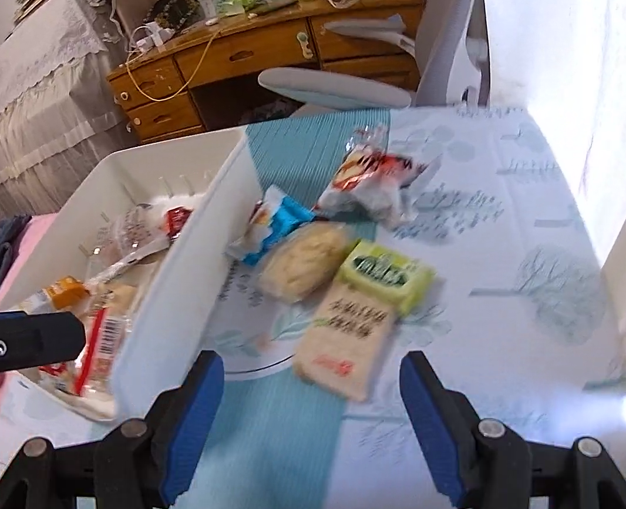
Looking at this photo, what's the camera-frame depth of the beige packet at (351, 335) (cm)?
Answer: Close to 26 cm.
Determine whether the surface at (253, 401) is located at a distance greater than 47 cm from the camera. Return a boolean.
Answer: False
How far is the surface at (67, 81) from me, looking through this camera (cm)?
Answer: Roughly 109 cm.
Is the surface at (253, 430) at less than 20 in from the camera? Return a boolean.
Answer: True
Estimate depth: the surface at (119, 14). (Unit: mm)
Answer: Somewhere near 1090 mm.
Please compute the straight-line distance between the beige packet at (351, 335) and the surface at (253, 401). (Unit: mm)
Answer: Around 91 mm, point to point.
